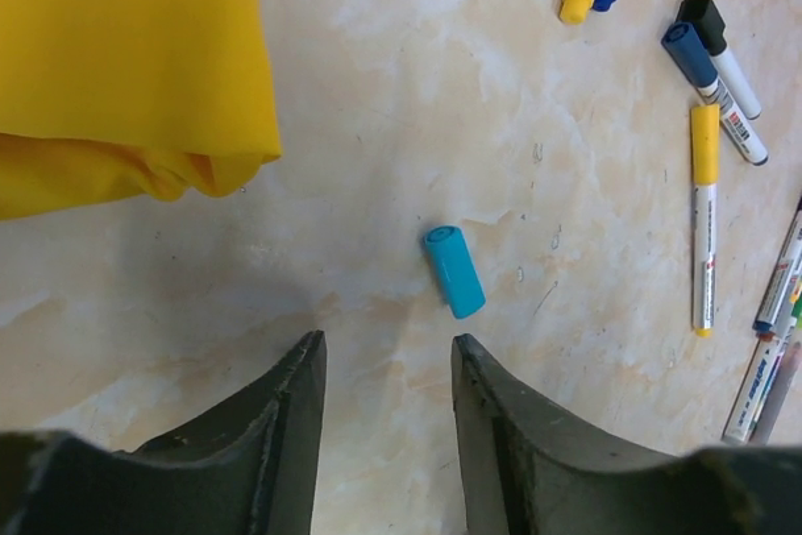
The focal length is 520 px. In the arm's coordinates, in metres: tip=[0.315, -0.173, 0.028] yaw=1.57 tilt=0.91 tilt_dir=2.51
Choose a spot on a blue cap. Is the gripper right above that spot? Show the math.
Blue cap: at (680, 40)
Where the gripper would land: (359, 335)
Error right in the picture ~ 0.162 m
Error up in the picture ~ 0.110 m
Picture right, in the arm's axes = (cos(yaw), sin(yaw)) = (cos(1.57), sin(1.57)) = (0.001, 1.000)
Picture up, in the arm's axes = (-sin(yaw), cos(yaw)) = (-1.000, 0.001)
Move = error right * picture right + error up * picture up = 0.162 * (0.001, 1.000) + 0.110 * (-1.000, 0.001) = (-0.110, 0.162) m
New position = tip + move = (0.315, -0.173) + (-0.110, 0.162) = (0.205, -0.011) m
Length of the move = sqrt((-0.110)**2 + 0.162**2) = 0.196 m
Lined up (within 0.02 m)? 0.196 >= 0.02, so no
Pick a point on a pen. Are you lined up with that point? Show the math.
Pen: at (703, 116)
Where the gripper would land: (359, 335)
Error right in the picture ~ 0.201 m
Error up in the picture ~ 0.081 m
Picture right, in the arm's axes = (cos(yaw), sin(yaw)) = (cos(1.57), sin(1.57)) = (0.001, 1.000)
Picture up, in the arm's axes = (-sin(yaw), cos(yaw)) = (-1.000, 0.001)
Move = error right * picture right + error up * picture up = 0.201 * (0.001, 1.000) + 0.081 * (-1.000, 0.001) = (-0.081, 0.201) m
New position = tip + move = (0.315, -0.173) + (-0.081, 0.201) = (0.234, 0.028) m
Length of the move = sqrt((-0.081)**2 + 0.201**2) = 0.217 m
Lined up (within 0.02 m)? 0.217 >= 0.02, so no
